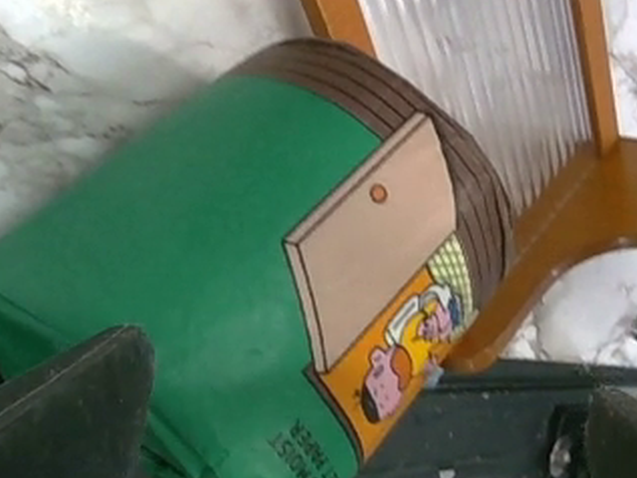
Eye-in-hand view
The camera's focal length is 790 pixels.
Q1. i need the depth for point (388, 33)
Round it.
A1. approximately 34 cm

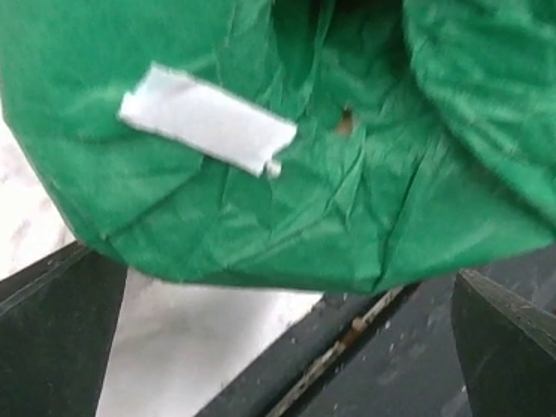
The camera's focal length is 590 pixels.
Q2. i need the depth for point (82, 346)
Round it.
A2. approximately 13 cm

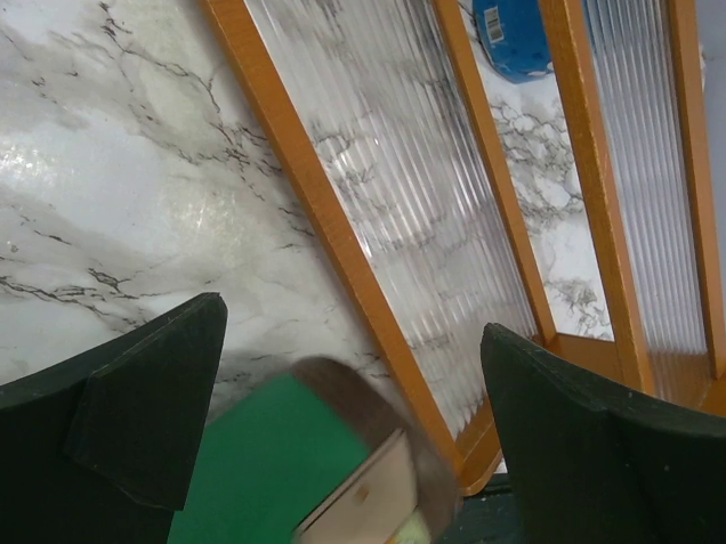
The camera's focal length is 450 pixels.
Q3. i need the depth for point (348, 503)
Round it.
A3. approximately 17 cm

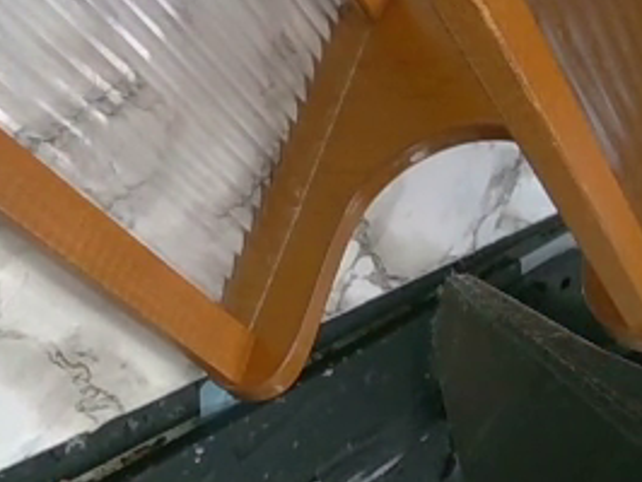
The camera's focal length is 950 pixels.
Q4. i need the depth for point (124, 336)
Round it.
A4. approximately 33 cm

